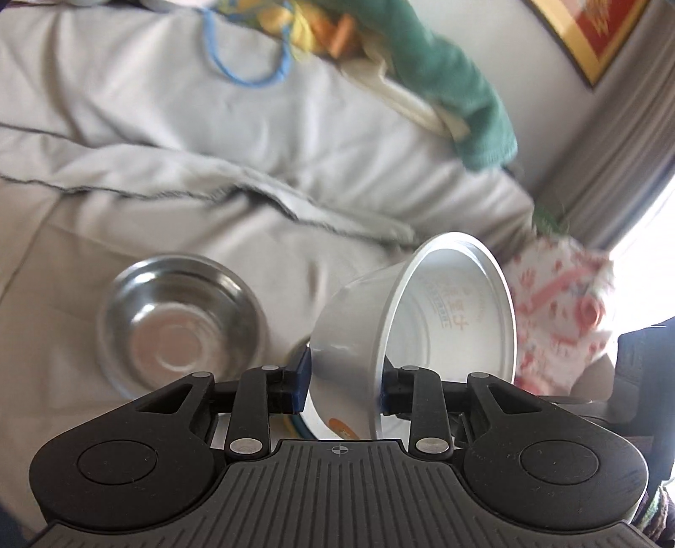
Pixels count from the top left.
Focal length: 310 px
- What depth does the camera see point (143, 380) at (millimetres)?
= 258
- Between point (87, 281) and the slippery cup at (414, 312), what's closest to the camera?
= slippery cup at (414, 312)
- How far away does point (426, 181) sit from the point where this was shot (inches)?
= 27.2
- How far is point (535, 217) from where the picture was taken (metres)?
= 0.855
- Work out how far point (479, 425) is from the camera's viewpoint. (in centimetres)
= 7.2
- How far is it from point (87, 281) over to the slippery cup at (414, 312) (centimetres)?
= 36.4
